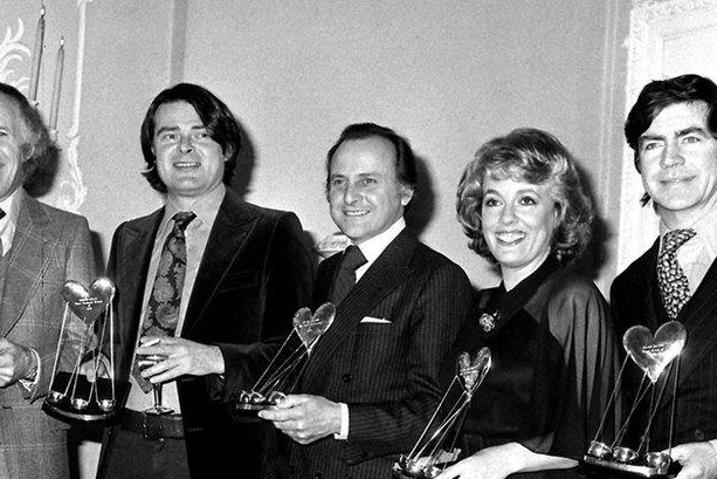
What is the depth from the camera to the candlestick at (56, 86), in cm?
442.0
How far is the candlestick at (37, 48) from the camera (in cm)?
433.2
